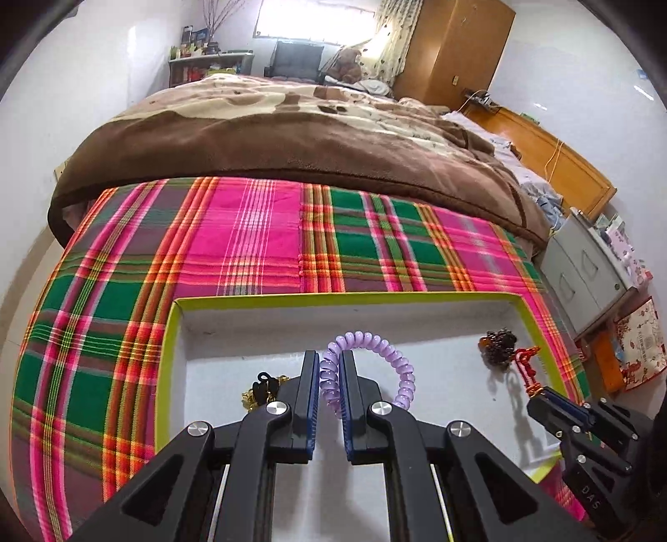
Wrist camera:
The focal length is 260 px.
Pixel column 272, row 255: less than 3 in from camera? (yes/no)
No
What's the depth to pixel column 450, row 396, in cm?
~15.2 cm
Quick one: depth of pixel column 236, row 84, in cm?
~81.5 cm
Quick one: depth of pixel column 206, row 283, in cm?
~17.0 cm
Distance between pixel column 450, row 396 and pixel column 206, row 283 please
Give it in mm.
~189 mm
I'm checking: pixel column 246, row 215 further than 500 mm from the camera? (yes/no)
No
